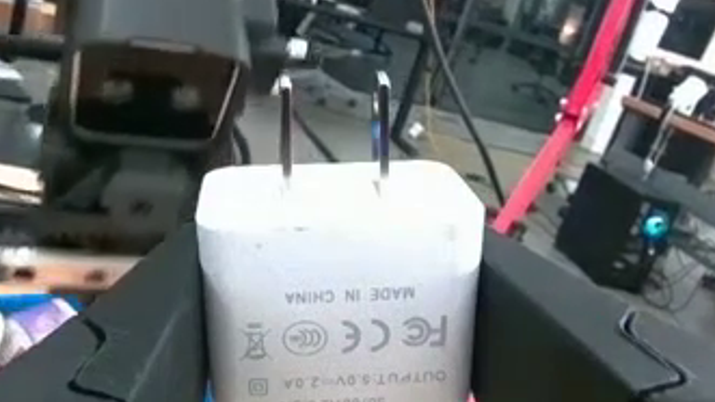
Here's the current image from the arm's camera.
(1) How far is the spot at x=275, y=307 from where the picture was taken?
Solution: about 0.09 metres
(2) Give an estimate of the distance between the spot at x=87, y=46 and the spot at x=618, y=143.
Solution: about 3.99 metres
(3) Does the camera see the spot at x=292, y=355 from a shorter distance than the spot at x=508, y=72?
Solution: yep
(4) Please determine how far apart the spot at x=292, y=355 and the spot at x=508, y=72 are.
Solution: about 5.30 metres
